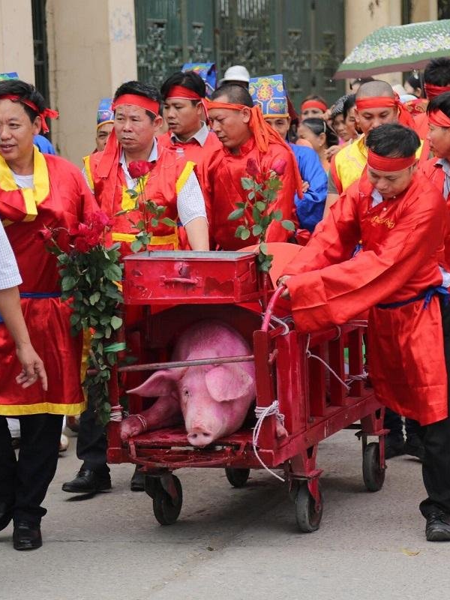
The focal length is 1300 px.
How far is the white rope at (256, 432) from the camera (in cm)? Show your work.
Edges: (275, 399), (276, 479)
True span: about 33.5 cm
Span in the image = sqrt((276 - 275)^2 + (479 - 399)^2) = 80 px
Depth = focal length * true span / span in the image = 1300 * 33.5 / 80 = 544.4 cm
